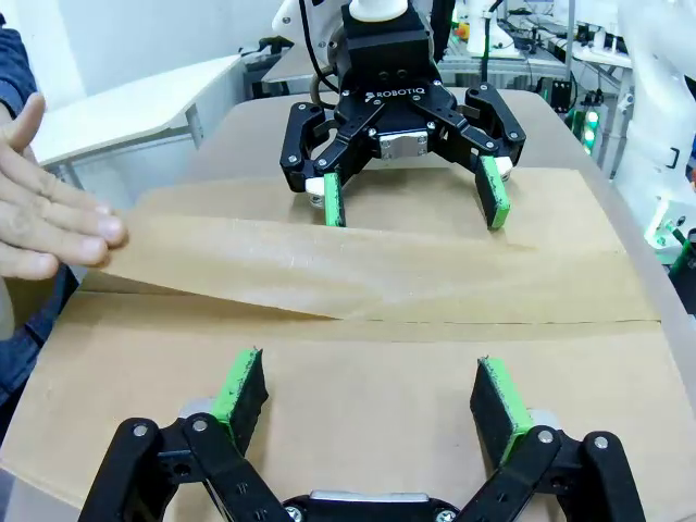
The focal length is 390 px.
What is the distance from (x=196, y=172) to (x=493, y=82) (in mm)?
1251

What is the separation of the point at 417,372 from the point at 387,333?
0.078ft

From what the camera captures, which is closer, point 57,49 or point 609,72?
point 57,49

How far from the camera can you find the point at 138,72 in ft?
5.13

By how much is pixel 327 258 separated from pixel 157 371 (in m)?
0.10

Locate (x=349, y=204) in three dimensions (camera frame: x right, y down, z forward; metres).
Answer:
(0.001, -0.039, 0.249)

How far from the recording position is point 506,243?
0.20 meters

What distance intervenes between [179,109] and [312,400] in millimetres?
841

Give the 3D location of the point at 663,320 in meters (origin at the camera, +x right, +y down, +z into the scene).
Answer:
(0.277, 0.047, 0.266)

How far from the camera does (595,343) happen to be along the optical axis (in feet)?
0.50

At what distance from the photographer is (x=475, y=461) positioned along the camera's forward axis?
12.6 cm

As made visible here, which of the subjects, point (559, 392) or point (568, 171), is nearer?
point (559, 392)

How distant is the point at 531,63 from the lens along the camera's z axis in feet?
4.16

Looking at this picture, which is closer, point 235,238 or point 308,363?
point 308,363

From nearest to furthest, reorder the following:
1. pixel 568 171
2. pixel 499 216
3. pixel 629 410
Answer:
pixel 629 410 → pixel 499 216 → pixel 568 171

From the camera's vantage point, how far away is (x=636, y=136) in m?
0.45

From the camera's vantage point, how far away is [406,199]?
0.25 m

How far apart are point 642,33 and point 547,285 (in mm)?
498

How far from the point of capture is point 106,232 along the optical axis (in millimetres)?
182

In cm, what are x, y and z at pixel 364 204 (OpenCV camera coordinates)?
(1.0, -3.9, 24.7)

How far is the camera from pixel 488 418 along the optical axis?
0.12 m

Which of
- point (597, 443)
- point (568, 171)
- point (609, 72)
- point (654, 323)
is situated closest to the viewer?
point (597, 443)

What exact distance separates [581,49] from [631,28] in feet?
3.80
